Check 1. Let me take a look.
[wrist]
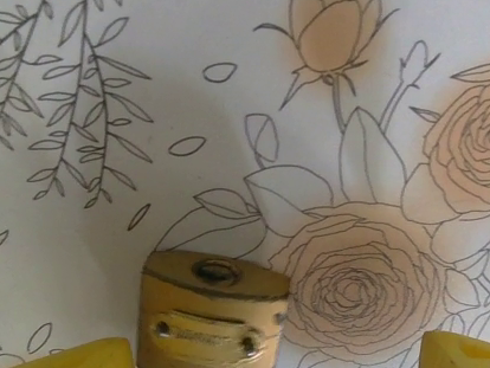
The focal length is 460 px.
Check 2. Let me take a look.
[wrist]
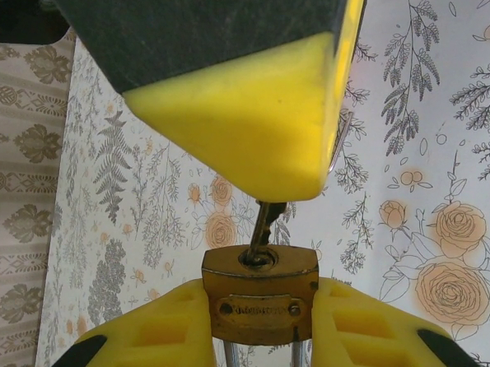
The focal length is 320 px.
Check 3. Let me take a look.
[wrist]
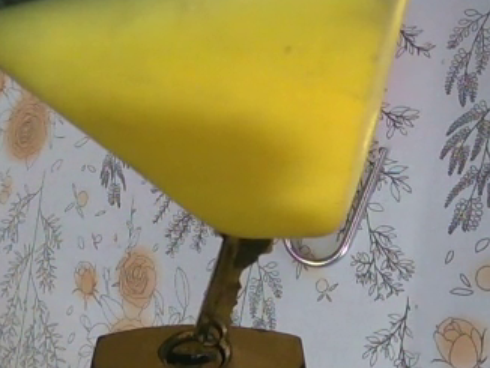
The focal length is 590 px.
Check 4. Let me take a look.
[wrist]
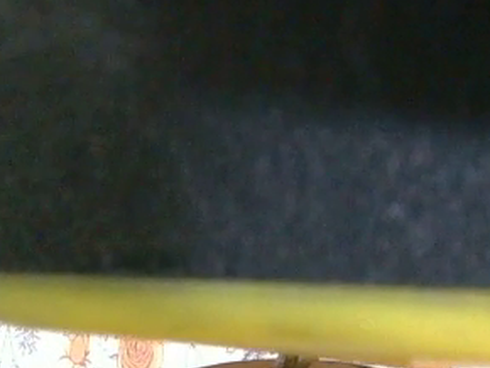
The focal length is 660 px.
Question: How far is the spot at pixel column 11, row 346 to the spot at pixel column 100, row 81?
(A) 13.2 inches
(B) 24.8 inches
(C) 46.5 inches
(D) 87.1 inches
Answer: A

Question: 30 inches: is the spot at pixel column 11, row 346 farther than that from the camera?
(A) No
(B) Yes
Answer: A

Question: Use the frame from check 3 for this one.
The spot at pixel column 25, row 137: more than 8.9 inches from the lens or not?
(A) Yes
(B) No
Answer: A

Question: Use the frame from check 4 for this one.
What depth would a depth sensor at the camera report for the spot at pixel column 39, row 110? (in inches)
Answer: 1.1 inches.

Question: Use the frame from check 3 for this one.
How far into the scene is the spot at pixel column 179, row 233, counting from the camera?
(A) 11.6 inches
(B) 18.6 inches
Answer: A

